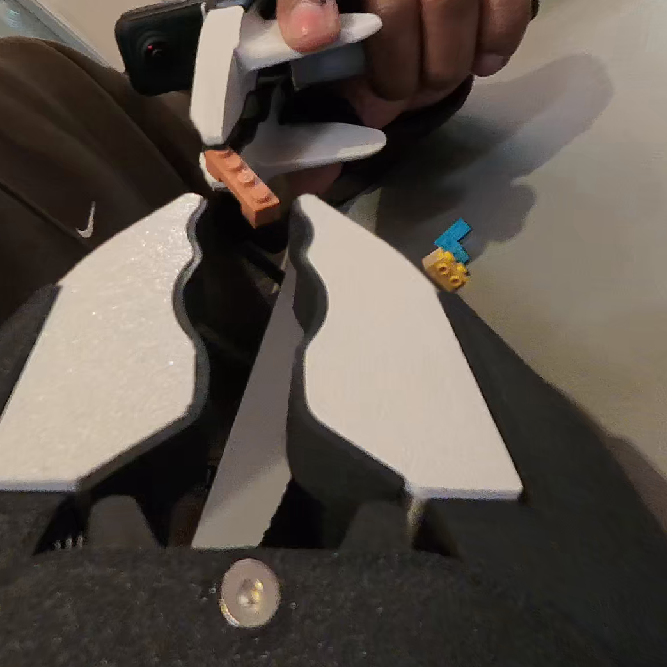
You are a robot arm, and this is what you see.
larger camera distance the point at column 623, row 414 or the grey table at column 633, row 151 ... grey table at column 633, row 151
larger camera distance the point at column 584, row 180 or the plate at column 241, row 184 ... point at column 584, row 180
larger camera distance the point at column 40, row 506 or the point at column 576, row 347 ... point at column 576, row 347
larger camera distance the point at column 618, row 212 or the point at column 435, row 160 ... point at column 435, row 160
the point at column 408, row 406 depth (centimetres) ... 8
